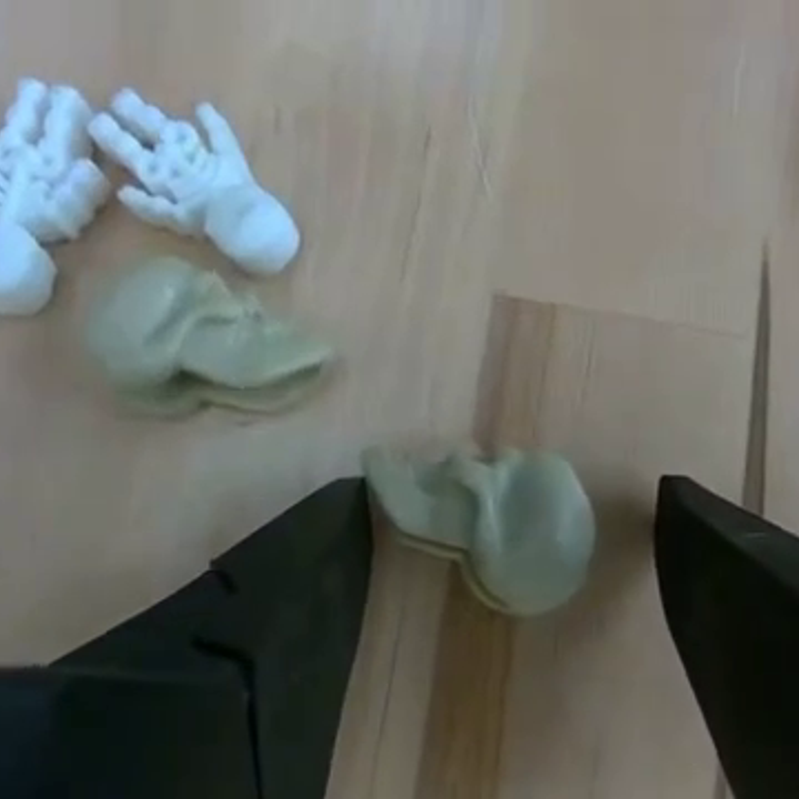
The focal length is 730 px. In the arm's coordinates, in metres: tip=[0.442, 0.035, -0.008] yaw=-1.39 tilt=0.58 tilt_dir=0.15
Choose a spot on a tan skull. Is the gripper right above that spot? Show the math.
Tan skull: at (489, 522)
Spot straight below the gripper: (525, 517)
Offset right in the image ≈ -0.006 m
Offset up in the image ≈ -0.002 m
Image right, in the arm's axes = (cos(yaw), sin(yaw)) = (cos(-1.39), sin(-1.39)) = (0.180, -0.984)
Image up, in the arm's axes = (-sin(yaw), cos(yaw)) = (0.984, 0.180)
Move = offset right * image right + offset up * image up = -0.006 * (0.180, -0.984) + (-0.002) * (0.984, 0.180) = (-0.003, 0.006) m
Target = tip + move = (0.442, 0.035) + (-0.003, 0.006) = (0.439, 0.041) m
Length of the move = sqrt((-0.003)^2 + 0.006^2) = 0.007 m
Lined up (within 0.02 m)? 0.007 < 0.02, so yes
